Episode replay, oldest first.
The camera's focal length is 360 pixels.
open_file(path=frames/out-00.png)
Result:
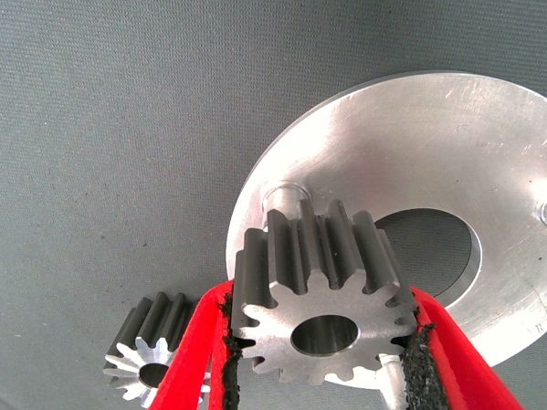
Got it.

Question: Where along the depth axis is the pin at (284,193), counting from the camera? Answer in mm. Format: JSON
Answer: {"answer_mm": 111}

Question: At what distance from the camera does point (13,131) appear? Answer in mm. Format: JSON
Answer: {"answer_mm": 119}

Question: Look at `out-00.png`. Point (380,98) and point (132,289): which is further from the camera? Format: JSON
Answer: {"answer": "point (132,289)"}

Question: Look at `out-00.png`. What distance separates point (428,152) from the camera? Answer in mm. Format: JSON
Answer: {"answer_mm": 106}

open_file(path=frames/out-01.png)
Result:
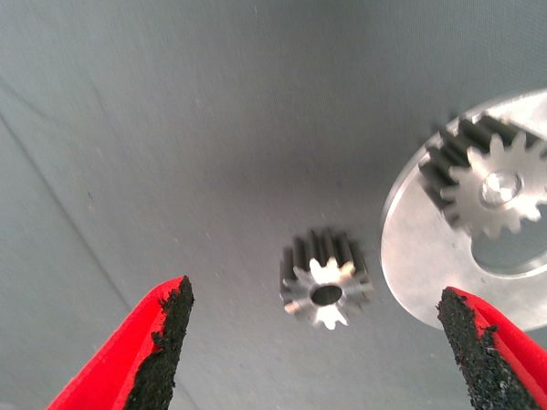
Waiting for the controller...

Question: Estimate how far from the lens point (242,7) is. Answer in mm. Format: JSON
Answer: {"answer_mm": 129}

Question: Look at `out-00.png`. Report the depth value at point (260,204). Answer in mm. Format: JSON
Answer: {"answer_mm": 117}

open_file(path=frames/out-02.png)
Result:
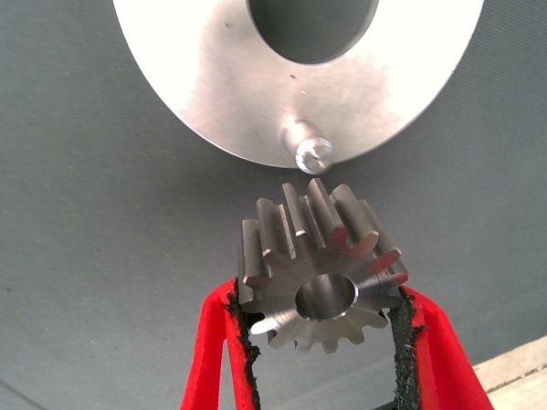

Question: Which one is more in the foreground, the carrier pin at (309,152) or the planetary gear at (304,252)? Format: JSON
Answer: {"answer": "planetary gear"}

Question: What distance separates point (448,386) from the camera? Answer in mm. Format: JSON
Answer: {"answer_mm": 68}

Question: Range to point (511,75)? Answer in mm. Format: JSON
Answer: {"answer_mm": 164}

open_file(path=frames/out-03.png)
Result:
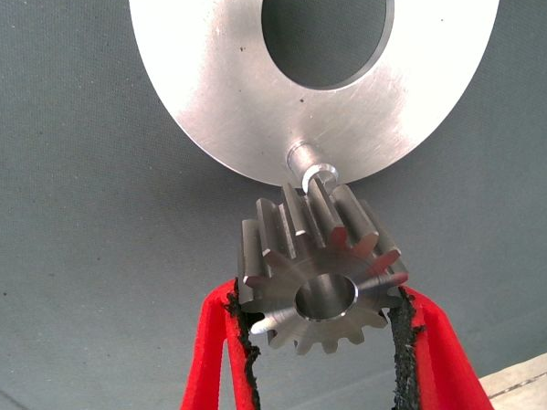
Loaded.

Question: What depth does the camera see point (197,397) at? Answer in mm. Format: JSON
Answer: {"answer_mm": 64}

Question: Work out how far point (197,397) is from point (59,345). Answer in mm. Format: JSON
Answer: {"answer_mm": 162}

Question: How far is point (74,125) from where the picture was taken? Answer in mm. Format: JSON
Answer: {"answer_mm": 136}

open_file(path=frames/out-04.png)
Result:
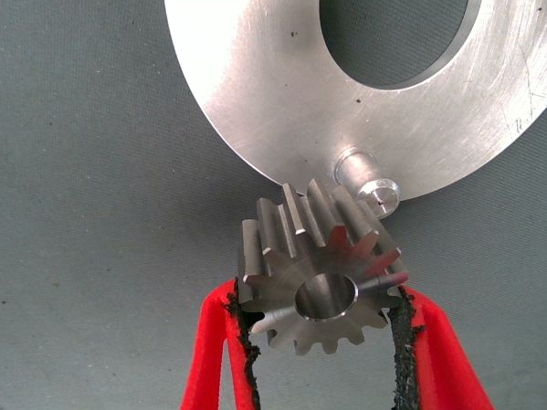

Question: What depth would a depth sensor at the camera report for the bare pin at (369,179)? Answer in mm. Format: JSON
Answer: {"answer_mm": 105}

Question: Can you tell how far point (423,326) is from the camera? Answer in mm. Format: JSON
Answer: {"answer_mm": 79}

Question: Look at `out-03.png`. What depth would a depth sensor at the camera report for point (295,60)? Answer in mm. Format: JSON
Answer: {"answer_mm": 137}

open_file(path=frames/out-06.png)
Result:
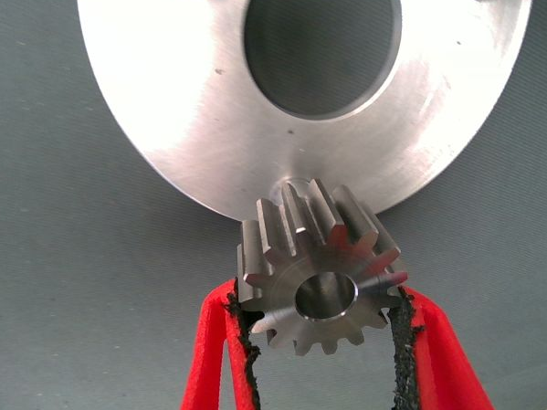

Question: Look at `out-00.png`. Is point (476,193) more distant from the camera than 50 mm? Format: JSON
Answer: {"answer": true}

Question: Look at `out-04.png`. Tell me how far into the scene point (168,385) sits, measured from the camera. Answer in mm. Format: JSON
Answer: {"answer_mm": 185}

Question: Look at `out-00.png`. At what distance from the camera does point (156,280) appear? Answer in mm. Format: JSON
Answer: {"answer_mm": 145}

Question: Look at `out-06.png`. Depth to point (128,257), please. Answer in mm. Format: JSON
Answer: {"answer_mm": 141}

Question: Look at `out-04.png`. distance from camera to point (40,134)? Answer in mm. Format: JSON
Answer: {"answer_mm": 119}

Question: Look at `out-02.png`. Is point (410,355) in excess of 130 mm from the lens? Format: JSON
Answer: {"answer": false}

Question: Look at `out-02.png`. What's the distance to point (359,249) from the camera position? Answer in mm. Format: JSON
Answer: {"answer_mm": 80}

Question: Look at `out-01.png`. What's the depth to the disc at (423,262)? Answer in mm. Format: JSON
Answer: {"answer_mm": 170}

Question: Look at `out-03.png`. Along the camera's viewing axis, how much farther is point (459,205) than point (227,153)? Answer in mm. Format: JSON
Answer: {"answer_mm": 48}

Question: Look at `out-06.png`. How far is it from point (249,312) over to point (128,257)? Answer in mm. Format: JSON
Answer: {"answer_mm": 74}

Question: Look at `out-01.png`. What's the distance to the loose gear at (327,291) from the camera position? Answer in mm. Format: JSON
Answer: {"answer_mm": 166}

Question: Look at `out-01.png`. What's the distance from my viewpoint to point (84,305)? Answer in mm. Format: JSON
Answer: {"answer_mm": 199}

